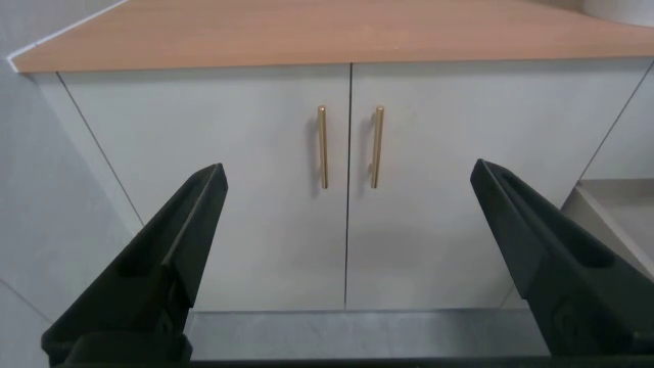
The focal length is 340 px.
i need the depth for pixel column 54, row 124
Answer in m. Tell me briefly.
Close to 0.490m.
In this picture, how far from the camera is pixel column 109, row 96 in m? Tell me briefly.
Maybe 0.467m.
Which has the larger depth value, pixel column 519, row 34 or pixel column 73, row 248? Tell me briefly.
Pixel column 73, row 248.
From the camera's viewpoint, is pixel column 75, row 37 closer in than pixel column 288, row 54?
Nope
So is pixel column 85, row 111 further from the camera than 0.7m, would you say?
Nope
